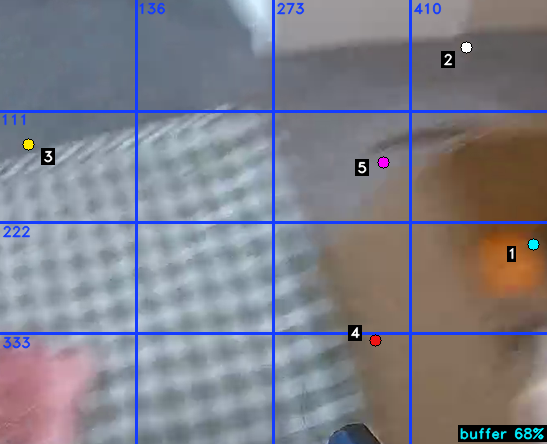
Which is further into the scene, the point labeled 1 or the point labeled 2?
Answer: It's the point labeled 2.
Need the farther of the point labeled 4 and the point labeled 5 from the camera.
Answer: The point labeled 5 is further.
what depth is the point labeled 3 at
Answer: I'd estimate 987 mm.
